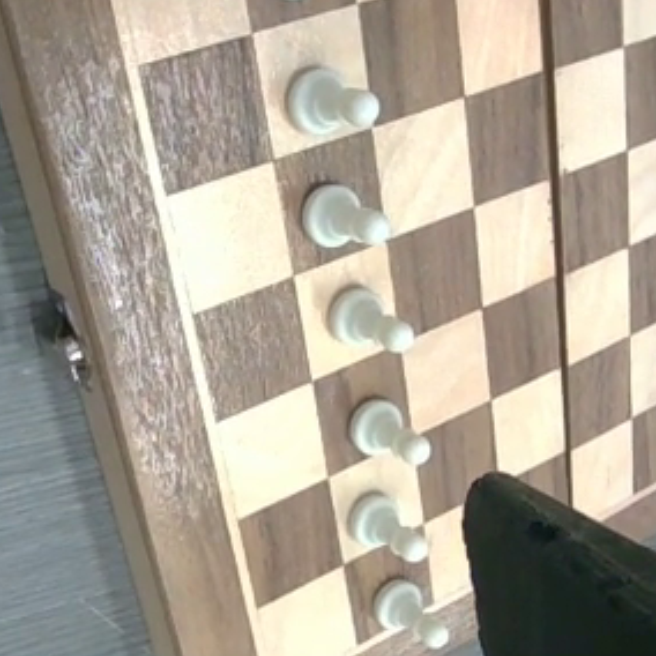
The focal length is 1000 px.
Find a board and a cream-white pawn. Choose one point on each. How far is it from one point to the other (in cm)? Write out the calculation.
Board: at (495, 21), depth: about 26.2 cm
Cream-white pawn: at (379, 437), depth: about 27.8 cm
Offset across the image: about 11.4 cm
Depth offset = 27.8 - 26.2 = 1.6 cm
Distance = sqrt(offset across the image^2 + depth offset^2) = sqrt(11.4^2 + 1.6^2) = 11.5 cm
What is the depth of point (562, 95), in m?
0.281
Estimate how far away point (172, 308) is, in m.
0.245
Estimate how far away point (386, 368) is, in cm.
28.1
